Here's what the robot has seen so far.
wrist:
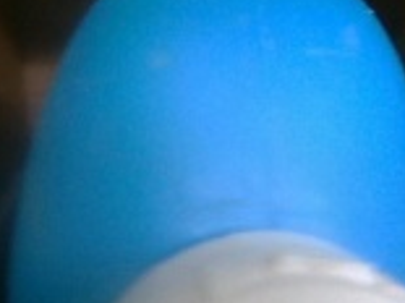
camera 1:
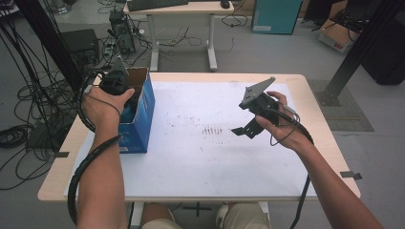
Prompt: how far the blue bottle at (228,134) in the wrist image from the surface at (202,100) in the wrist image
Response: 0.006 m

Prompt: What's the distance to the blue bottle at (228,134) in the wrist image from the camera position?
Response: 0.074 m

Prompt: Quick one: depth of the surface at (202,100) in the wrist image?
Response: 0.075 m

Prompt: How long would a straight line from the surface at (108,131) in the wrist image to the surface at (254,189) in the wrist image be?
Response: 0.020 m

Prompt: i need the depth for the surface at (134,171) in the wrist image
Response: 0.072 m

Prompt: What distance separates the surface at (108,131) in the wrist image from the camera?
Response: 0.075 m

